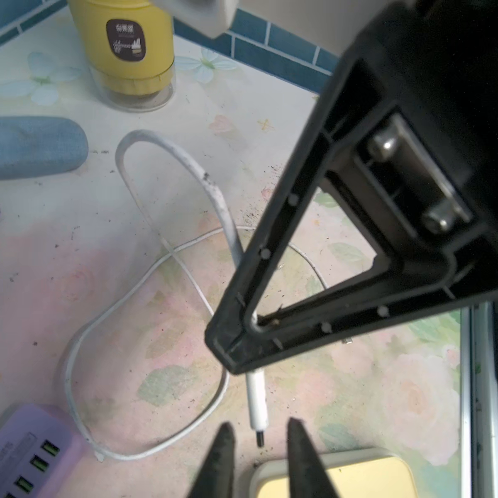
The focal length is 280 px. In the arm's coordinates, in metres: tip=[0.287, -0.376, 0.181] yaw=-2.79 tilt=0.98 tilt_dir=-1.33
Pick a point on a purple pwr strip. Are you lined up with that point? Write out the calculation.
Purple pwr strip: at (24, 464)
Spot straight below the gripper: (229, 427)
Error right in the image ≈ -0.137 m
Error up in the image ≈ -0.020 m
Image right, in the arm's axes = (cos(yaw), sin(yaw)) = (cos(-2.79), sin(-2.79)) = (-0.939, -0.344)
Image up, in the arm's axes = (-sin(yaw), cos(yaw)) = (0.344, -0.939)
Move = error right × image right + error up × image up = -0.137 × (-0.939, -0.344) + (-0.020) × (0.344, -0.939) = (0.122, 0.066) m
New position = tip + move = (0.287, -0.376) + (0.122, 0.066) = (0.409, -0.310) m
Distance to move = √(0.122² + 0.066²) = 0.139 m
Lined up (within 0.02 m)? 0.139 ≥ 0.02, so no
